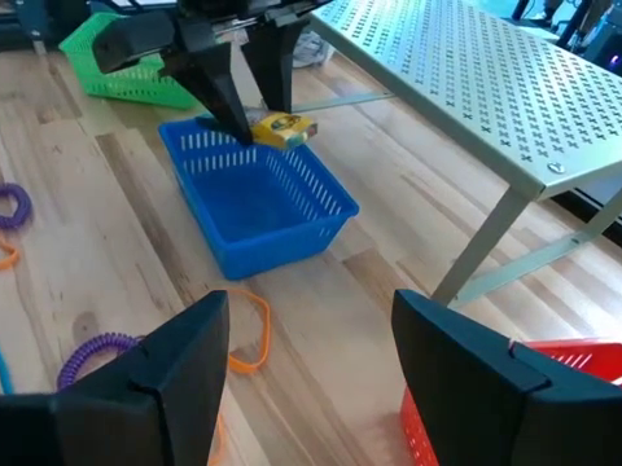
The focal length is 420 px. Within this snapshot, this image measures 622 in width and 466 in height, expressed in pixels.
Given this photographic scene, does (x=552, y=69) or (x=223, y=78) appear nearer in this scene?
(x=223, y=78)

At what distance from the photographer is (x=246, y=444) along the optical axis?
242 millimetres

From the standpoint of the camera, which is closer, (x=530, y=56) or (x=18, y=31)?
(x=530, y=56)

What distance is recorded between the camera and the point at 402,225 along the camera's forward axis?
404 mm

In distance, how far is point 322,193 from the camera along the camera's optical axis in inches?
13.81

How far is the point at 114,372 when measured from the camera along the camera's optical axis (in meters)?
0.06

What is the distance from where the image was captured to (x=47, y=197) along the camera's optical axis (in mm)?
344

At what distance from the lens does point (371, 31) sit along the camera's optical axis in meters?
0.37

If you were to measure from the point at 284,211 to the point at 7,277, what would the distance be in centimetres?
22.3

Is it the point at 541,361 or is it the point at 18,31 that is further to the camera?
the point at 18,31

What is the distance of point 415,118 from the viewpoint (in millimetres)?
558

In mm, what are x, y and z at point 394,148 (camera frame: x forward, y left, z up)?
(498, -97, 99)

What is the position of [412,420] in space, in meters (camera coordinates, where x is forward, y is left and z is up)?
(0.248, -0.059, -0.109)

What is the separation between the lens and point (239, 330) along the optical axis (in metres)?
0.29

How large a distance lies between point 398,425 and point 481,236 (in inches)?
5.23

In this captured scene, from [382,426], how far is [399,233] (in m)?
0.18

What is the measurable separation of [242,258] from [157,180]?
0.490 feet

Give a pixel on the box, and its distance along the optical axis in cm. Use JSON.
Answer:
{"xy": [284, 127], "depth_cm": 29.5}
